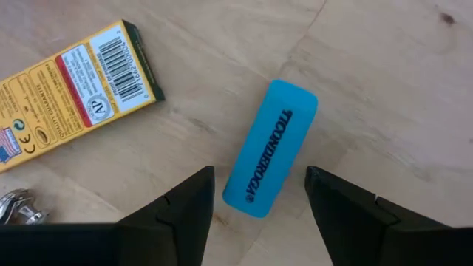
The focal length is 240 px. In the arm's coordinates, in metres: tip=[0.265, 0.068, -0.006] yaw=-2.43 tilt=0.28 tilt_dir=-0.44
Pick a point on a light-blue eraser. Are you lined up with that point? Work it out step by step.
Light-blue eraser: at (273, 144)
Spot straight below the gripper: (261, 174)
Offset right in the picture: about 0.005 m
Offset up in the picture: about 0.015 m
Picture right, in the arm's axes = (cos(yaw), sin(yaw)) = (cos(-2.43), sin(-2.43)) = (-0.757, -0.653)
Picture up, in the arm's axes = (-sin(yaw), cos(yaw)) = (0.653, -0.757)
Move = offset right * picture right + offset up * picture up = 0.005 * (-0.757, -0.653) + 0.015 * (0.653, -0.757) = (0.006, -0.015) m
Target = tip + move = (0.265, 0.068) + (0.006, -0.015) = (0.271, 0.053) m
Length of the move = sqrt(0.006^2 + (-0.015)^2) = 0.016 m
Lined up (within 0.02 m)? 0.016 < 0.02, so yes
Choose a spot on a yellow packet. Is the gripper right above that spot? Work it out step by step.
Yellow packet: at (77, 81)
Spot straight below the gripper: (261, 174)
Offset right in the picture: about -0.080 m
Offset up in the picture: about 0.041 m
Picture right, in the arm's axes = (cos(yaw), sin(yaw)) = (cos(-2.43), sin(-2.43)) = (-0.757, -0.653)
Picture up, in the arm's axes = (-sin(yaw), cos(yaw)) = (0.653, -0.757)
Move = offset right * picture right + offset up * picture up = -0.080 * (-0.757, -0.653) + 0.041 * (0.653, -0.757) = (0.087, 0.021) m
Target = tip + move = (0.265, 0.068) + (0.087, 0.021) = (0.352, 0.089) m
Length of the move = sqrt(0.087^2 + 0.021^2) = 0.089 m
Lined up (within 0.02 m)? 0.089 >= 0.02, so no
